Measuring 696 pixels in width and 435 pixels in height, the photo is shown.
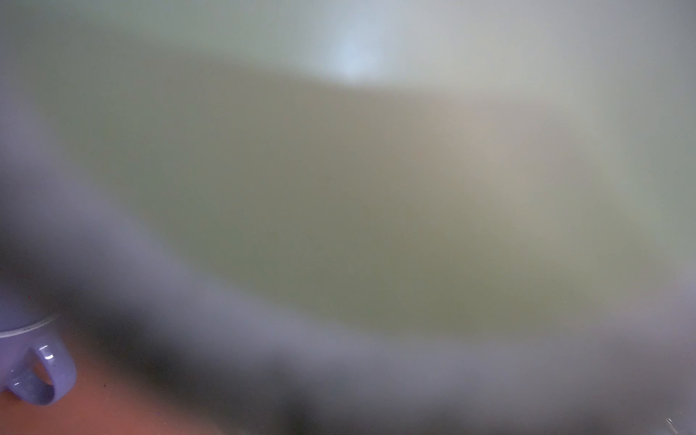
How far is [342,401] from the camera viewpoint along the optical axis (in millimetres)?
78

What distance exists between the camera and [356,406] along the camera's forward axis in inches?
2.99

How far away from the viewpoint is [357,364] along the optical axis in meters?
0.085

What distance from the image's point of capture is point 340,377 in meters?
0.082
